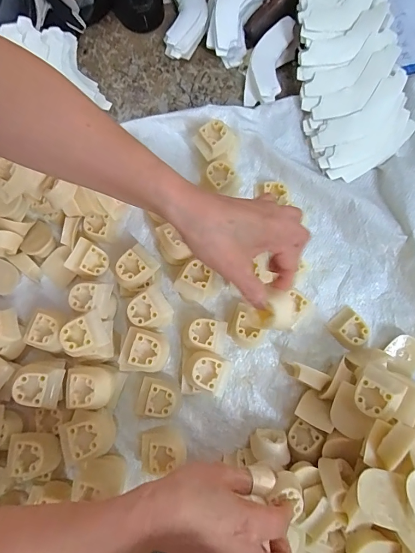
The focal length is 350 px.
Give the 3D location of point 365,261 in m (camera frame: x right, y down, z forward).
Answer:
(0.192, -0.019, 0.419)

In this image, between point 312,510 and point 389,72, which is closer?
point 312,510

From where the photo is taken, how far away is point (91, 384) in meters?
0.343

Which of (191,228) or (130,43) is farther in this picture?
(130,43)

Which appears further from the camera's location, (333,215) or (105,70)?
(105,70)

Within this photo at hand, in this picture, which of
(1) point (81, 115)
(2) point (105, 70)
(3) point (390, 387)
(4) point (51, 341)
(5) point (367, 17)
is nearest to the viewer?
(1) point (81, 115)

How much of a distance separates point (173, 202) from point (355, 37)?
35.1 cm

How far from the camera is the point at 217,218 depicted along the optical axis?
0.829 ft

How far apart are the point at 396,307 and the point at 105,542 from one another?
0.363 metres

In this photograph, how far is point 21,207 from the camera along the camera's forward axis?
400 mm

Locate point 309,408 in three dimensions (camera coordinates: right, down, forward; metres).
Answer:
(0.107, 0.137, 0.370)

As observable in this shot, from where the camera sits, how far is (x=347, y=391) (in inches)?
13.77

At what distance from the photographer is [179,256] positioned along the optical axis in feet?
1.271

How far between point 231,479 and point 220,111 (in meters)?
0.401

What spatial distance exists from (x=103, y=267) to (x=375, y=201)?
33.8cm

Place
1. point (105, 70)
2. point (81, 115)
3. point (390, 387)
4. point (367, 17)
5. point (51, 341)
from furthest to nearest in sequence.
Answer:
point (105, 70), point (367, 17), point (51, 341), point (390, 387), point (81, 115)

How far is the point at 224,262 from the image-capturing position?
0.265m

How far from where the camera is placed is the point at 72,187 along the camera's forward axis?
361 mm

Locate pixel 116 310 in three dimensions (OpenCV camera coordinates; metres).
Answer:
(-0.105, 0.039, 0.409)

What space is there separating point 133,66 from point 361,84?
0.988 ft

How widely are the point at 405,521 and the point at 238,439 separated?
16.6 cm

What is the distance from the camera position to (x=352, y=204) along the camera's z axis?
41.2cm

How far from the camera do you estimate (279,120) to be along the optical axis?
0.441 meters
